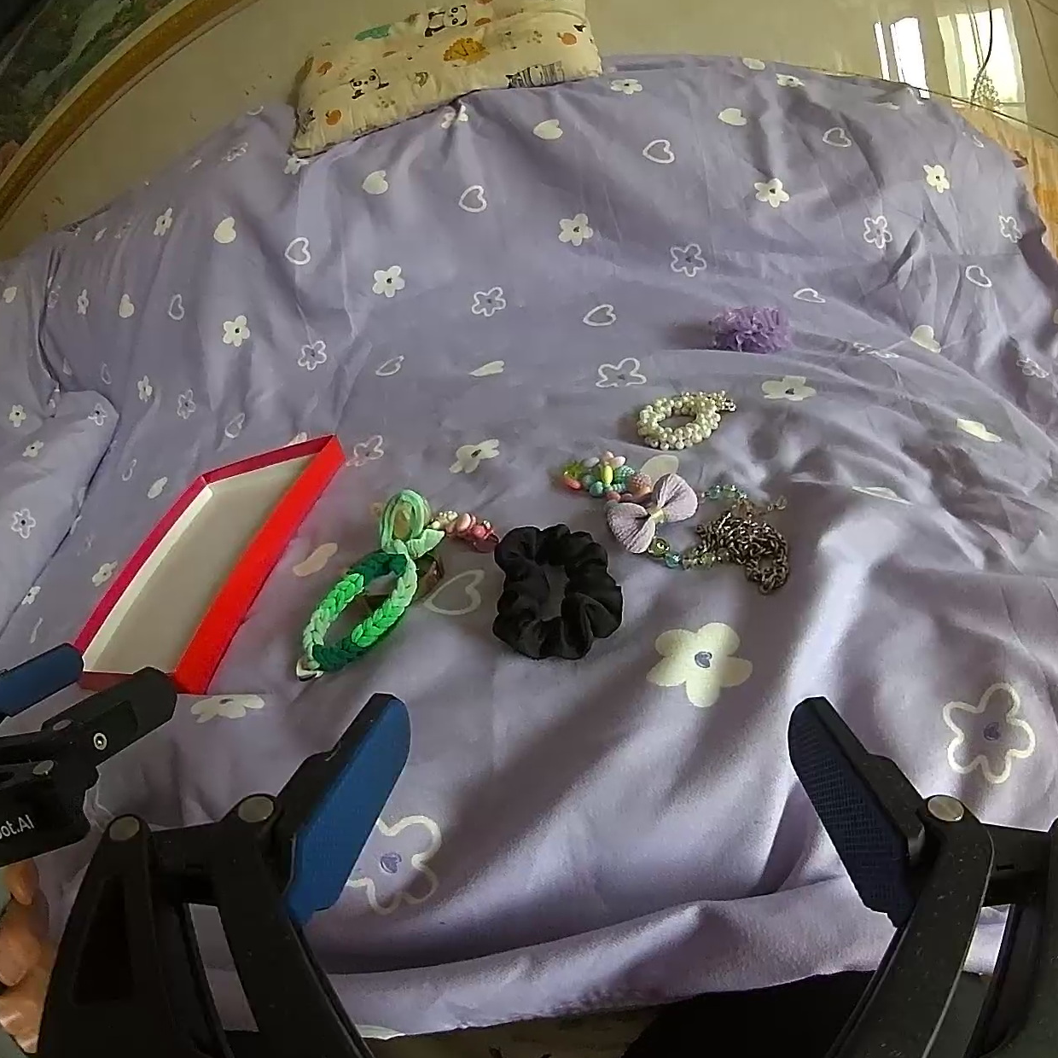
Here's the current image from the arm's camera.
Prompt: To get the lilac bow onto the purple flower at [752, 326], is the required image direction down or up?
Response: up

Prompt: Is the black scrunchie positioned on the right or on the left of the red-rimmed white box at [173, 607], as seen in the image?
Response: right

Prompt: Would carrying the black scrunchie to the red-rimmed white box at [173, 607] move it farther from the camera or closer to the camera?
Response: farther

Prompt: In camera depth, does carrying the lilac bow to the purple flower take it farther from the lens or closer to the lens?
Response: farther

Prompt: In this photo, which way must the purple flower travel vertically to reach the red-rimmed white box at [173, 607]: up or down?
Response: down

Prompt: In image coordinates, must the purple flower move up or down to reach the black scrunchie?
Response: down

